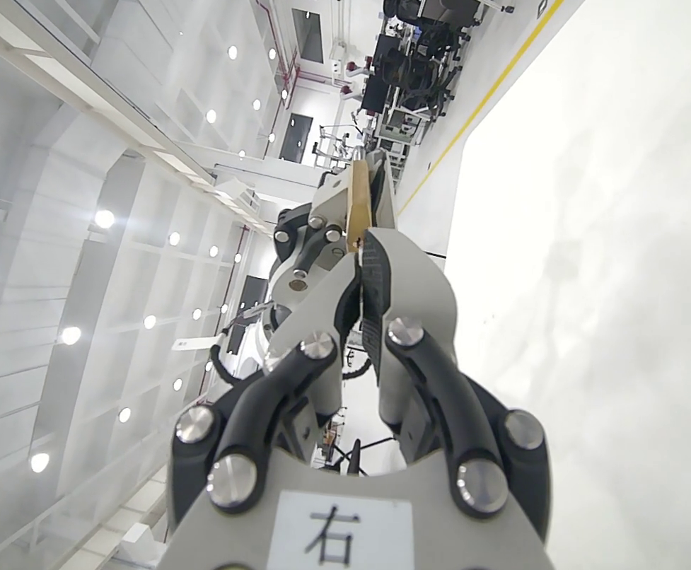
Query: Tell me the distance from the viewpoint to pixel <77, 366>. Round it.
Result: 3.7 m.
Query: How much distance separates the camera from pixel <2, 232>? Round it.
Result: 2.6 m.
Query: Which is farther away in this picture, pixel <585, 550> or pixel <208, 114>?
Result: Pixel <208, 114>.
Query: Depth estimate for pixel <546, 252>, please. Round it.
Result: 0.3 m.
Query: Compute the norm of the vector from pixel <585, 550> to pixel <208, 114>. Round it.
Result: 5.7 m.
